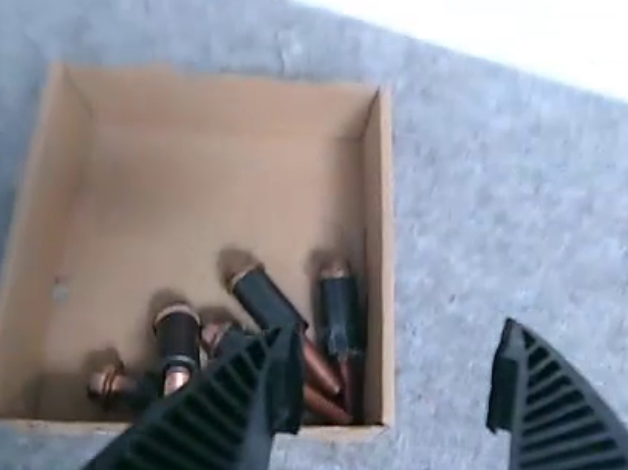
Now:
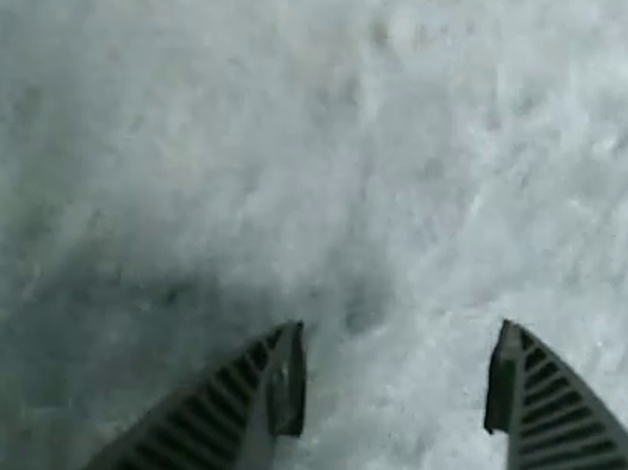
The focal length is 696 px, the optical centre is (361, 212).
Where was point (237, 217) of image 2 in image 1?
out of view
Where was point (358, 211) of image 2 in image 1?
out of view
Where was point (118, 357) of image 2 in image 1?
out of view
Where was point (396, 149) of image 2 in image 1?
out of view
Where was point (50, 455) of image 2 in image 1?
out of view
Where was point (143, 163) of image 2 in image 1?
out of view
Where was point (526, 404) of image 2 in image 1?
on the gripper
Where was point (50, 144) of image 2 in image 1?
out of view
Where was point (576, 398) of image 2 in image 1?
on the gripper
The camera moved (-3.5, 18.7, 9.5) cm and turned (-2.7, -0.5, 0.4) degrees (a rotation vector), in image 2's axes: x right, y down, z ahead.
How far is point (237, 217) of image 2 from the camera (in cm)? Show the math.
Same point in image 1: out of view, so can't triangulate
Depth ≈ 16.9 cm
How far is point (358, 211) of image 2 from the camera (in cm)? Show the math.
Same point in image 1: out of view, so can't triangulate
Depth ≈ 17.3 cm
